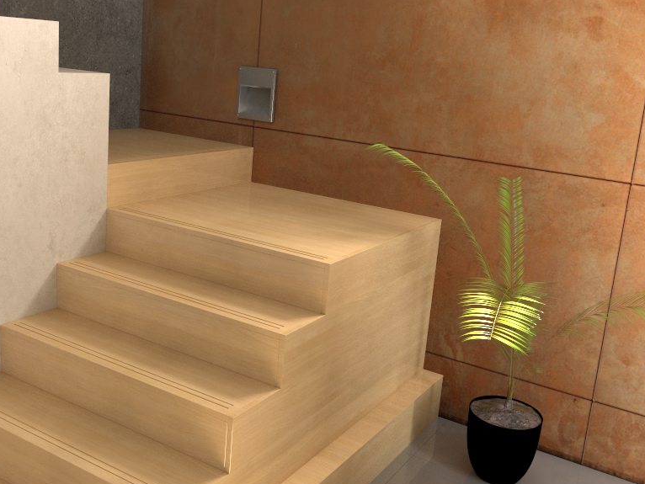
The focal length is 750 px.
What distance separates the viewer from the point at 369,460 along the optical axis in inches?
114

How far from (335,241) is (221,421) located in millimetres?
878

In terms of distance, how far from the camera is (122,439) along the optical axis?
2344 millimetres

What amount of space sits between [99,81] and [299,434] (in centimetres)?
152

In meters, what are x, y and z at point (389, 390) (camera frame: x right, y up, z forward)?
(0.28, -0.63, 3.21)

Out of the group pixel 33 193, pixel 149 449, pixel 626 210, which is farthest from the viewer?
pixel 626 210

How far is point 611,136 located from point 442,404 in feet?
4.66

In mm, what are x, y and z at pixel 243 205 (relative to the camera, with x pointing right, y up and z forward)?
(-347, 160, 3271)

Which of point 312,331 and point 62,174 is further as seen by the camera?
point 62,174

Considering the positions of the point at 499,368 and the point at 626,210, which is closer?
the point at 626,210

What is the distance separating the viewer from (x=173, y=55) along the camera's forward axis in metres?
3.96

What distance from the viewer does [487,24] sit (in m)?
3.09

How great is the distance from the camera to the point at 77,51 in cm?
370

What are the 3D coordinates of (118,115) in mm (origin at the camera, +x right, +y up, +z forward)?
(-1116, 690, 4026)

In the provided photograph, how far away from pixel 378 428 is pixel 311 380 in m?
0.52

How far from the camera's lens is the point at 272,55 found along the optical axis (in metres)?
3.65

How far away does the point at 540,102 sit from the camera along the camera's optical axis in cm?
304

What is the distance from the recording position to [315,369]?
2566 mm

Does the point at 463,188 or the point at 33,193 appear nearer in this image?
the point at 33,193

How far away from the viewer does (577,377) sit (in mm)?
3171

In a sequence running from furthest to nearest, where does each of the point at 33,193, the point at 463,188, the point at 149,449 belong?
the point at 463,188 > the point at 33,193 > the point at 149,449

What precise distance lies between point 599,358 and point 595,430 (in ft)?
1.03

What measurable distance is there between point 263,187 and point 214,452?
1742 mm
